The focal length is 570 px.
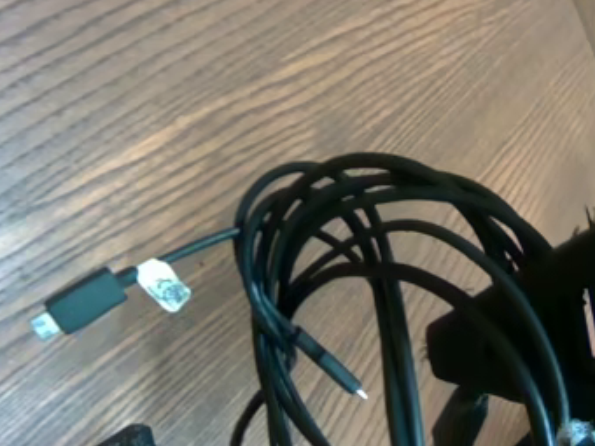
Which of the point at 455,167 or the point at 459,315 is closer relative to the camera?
the point at 459,315

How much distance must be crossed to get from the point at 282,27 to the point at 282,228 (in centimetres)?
22.5

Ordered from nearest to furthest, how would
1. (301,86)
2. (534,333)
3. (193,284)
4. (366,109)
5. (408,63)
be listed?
(534,333)
(193,284)
(301,86)
(366,109)
(408,63)

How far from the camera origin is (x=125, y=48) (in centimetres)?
30.2

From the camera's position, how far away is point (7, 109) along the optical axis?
0.26m

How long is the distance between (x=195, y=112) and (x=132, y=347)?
12.9 centimetres

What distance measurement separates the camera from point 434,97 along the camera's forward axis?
470 millimetres

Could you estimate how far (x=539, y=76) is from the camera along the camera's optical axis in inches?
24.02

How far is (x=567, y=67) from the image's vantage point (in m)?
0.67

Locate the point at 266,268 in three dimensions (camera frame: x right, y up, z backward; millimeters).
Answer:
(-10, -15, -193)

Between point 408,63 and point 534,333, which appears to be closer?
point 534,333

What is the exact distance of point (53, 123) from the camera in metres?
0.27

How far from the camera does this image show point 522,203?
20.95 inches

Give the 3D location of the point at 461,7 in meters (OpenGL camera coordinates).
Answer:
(0.153, 0.200, -0.525)

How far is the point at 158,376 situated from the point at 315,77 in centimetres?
21.7

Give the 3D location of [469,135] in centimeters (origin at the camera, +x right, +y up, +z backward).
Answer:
(15.4, 7.8, -49.6)

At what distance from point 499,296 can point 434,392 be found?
28.6cm

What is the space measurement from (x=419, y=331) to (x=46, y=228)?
0.832ft

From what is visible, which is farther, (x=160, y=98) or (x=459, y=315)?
(x=160, y=98)

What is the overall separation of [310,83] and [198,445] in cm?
23.2

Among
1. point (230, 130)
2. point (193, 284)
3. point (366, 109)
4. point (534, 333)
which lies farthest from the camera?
point (366, 109)

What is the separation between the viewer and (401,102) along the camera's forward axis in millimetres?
440

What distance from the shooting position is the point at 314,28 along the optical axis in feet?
1.29
